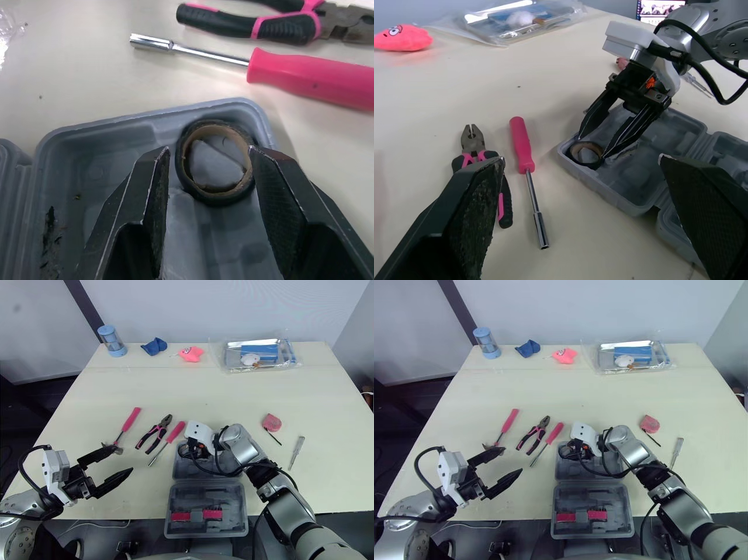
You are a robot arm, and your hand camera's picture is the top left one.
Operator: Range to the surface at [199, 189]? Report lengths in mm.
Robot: approx. 112 millimeters
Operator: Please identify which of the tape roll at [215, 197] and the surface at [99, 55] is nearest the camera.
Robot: the tape roll at [215, 197]
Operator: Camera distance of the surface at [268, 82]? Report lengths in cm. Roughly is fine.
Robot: approx. 14 centimeters
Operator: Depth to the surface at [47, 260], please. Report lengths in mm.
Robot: approx. 101 millimeters
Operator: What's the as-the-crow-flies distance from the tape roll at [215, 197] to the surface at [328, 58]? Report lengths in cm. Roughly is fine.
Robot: approx. 12 centimeters
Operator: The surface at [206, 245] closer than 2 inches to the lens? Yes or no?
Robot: no
